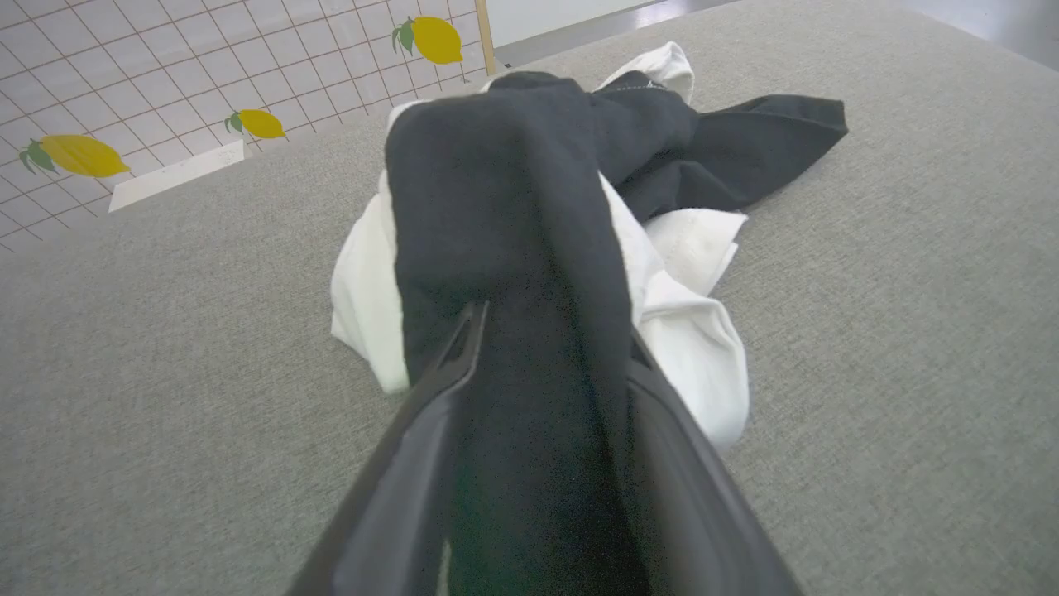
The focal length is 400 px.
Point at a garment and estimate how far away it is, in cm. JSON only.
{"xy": [534, 166], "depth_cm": 10.2}
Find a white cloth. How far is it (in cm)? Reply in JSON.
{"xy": [678, 251], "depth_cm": 15.7}
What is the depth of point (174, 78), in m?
0.595
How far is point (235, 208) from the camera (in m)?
0.230
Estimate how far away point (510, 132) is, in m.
0.107
